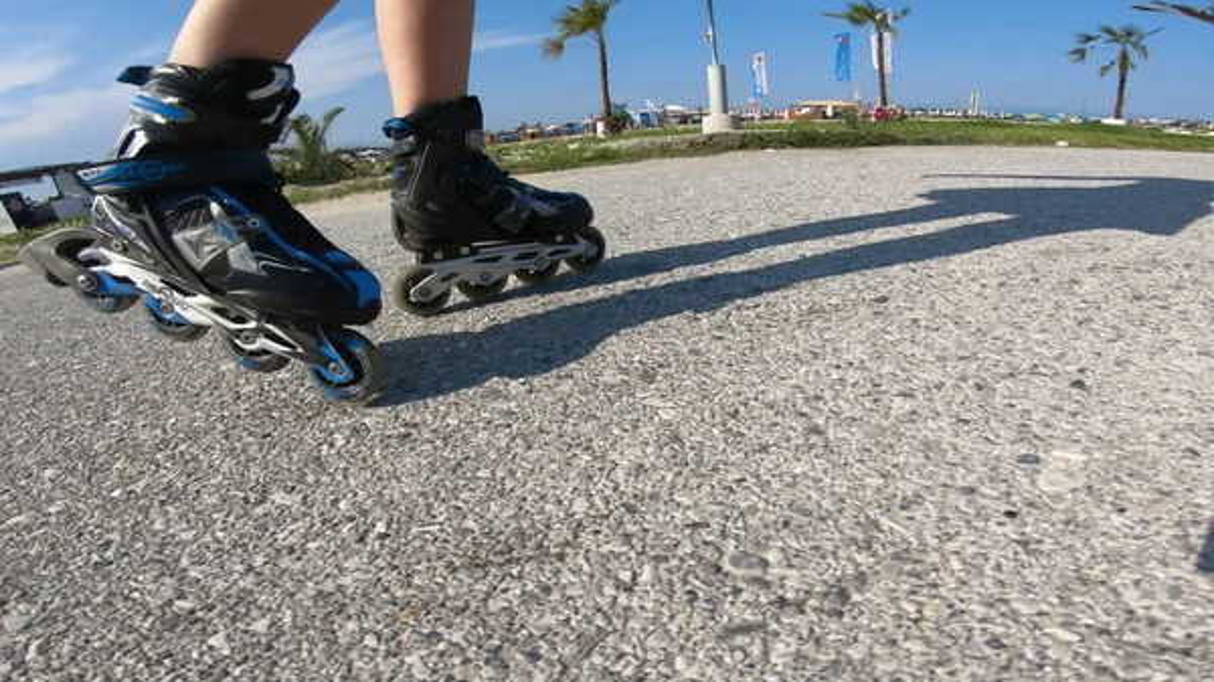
How far should the jaws open to grab the skate buckle strap @ (x=177, y=171)? Reply in plain English.
=> The skate buckle strap @ (x=177, y=171): about 1.4 inches.
What is the maximum extent of the black inline skate boot @ (x=215, y=233)? Reply in plain English.
=> around 15.2 inches
The skate boot cuff @ (x=207, y=106) length? Reply in plain English.
=> Somewhere around 6.5 inches.
